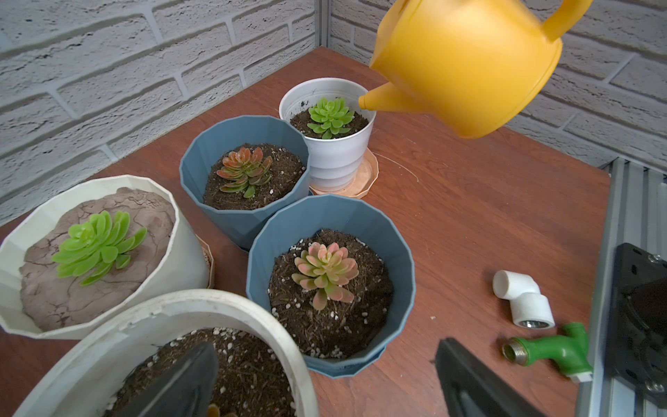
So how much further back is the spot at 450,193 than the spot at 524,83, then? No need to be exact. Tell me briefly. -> 24 cm, approximately.
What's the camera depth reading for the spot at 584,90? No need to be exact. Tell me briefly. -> I'd estimate 44 cm.
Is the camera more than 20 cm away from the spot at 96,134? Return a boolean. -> true
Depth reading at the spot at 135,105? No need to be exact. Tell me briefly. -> About 42 cm from the camera.
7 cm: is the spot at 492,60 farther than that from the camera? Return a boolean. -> true
